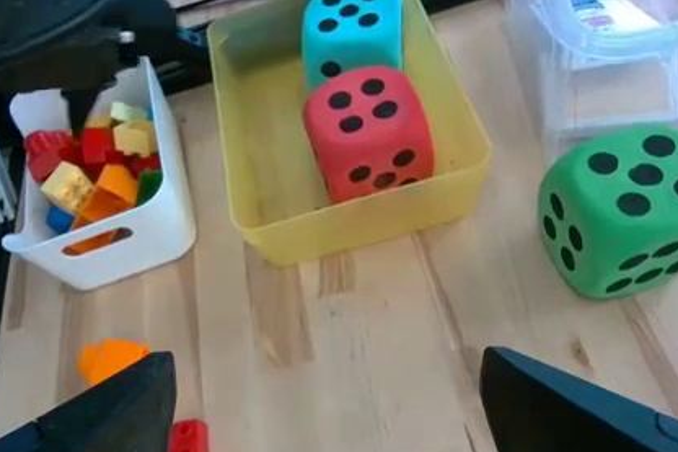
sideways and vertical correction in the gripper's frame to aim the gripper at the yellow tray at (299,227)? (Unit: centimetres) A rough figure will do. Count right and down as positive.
-1, +4
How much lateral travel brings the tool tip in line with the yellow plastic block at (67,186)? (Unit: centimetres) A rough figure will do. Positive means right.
-20
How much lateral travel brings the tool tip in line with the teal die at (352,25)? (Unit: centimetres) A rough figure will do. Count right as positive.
+4
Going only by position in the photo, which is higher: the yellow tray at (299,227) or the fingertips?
The yellow tray at (299,227)
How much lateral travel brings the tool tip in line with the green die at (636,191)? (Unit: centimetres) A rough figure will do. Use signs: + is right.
+19
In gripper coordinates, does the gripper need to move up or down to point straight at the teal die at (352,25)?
up
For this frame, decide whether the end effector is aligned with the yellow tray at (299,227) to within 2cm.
No
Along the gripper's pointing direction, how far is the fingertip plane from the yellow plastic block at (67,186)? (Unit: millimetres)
351
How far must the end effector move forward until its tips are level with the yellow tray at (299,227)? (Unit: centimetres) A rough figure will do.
27
